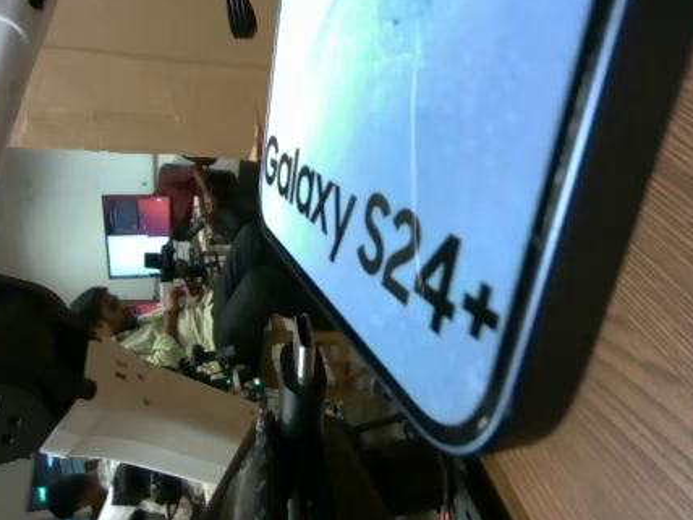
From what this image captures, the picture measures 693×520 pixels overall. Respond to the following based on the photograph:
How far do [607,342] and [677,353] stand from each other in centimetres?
4.6

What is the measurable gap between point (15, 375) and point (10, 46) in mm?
170

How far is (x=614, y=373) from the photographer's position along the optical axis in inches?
13.17

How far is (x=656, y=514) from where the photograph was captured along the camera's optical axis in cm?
31.0

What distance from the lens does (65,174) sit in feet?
10.073

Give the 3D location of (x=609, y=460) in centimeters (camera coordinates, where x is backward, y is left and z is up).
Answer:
(-33.9, -16.4, -12.6)

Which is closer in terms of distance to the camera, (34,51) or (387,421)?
(34,51)

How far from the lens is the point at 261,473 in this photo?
7.1 centimetres

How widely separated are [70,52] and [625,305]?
0.681 m

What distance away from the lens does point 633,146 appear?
0.128 ft

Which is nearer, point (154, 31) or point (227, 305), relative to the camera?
point (154, 31)

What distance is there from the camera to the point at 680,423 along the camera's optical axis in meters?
0.295

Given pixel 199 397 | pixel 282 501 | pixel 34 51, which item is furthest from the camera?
pixel 199 397

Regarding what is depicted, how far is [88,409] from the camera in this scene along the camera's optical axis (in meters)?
0.309

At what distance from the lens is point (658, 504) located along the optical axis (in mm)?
309

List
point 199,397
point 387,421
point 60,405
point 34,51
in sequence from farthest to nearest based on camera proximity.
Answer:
1. point 387,421
2. point 199,397
3. point 60,405
4. point 34,51

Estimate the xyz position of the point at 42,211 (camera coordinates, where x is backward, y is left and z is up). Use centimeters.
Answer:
(-306.1, 184.2, 29.5)

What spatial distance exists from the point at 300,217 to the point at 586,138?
2.23 inches

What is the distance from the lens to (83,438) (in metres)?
0.317

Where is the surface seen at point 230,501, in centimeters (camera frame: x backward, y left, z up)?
(-6.5, 1.5, -3.0)

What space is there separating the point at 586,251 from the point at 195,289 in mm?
2245

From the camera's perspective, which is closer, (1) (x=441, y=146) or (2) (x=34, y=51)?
(1) (x=441, y=146)

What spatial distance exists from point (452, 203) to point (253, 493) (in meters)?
0.044
